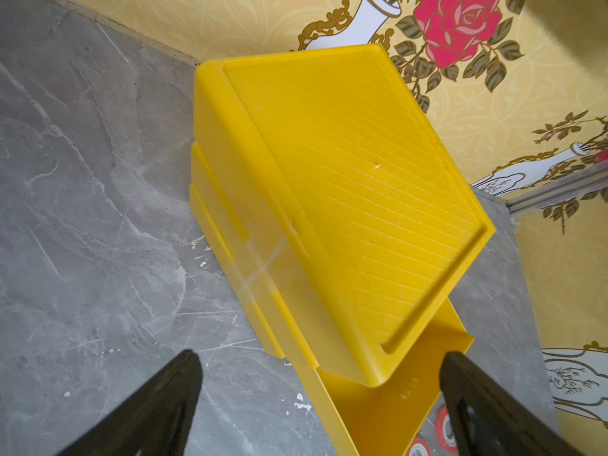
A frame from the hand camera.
<question>Which is closer: point (91, 348), point (539, 152)?</question>
<answer>point (91, 348)</answer>
<question>Which one is deeper in the image, point (331, 140) or point (42, 364)?</question>
<answer>point (42, 364)</answer>
<question>is point (492, 386) closer than 5 cm to the camera
Write 1 for yes and 0 for no.</question>
<answer>0</answer>
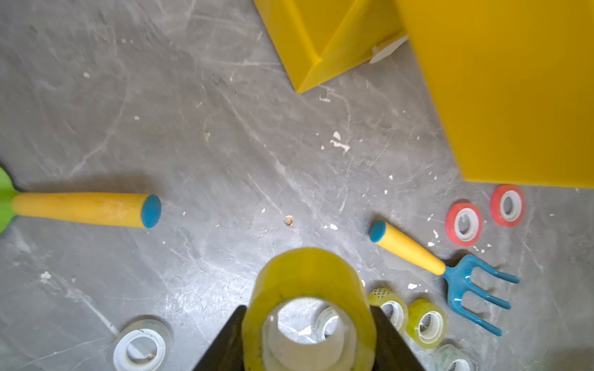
<question>Which is closer: point (497, 369), point (210, 99)?</question>
<answer>point (210, 99)</answer>
<question>Which one is deeper in the image, point (333, 49) or point (280, 124)?</question>
<answer>point (280, 124)</answer>
<question>is point (201, 85) closer than 30 cm to the camera
Write 1 for yes and 0 for no.</question>
<answer>1</answer>
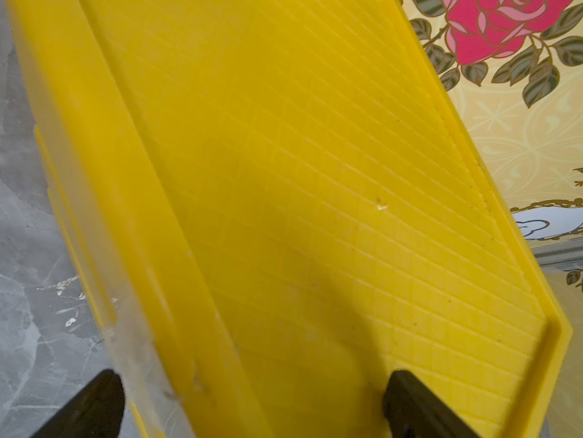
<question>Which is closer: point (315, 289), point (90, 317)?</question>
<answer>point (315, 289)</answer>
<question>Which one is deeper in the image, point (74, 362) or point (179, 239)?</question>
<answer>point (74, 362)</answer>
<question>is point (99, 114) closer than 12 cm to the camera
Write 1 for yes and 0 for no.</question>
<answer>1</answer>
